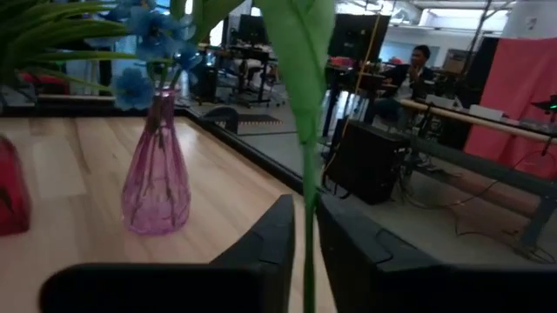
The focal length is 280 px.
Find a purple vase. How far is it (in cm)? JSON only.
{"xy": [155, 194], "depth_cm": 27.8}
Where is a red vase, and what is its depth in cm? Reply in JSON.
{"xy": [14, 194], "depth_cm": 24.4}
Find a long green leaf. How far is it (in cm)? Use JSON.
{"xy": [33, 69], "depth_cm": 21.2}
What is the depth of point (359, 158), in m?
2.263
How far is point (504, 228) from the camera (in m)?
2.257
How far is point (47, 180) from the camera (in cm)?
33.6
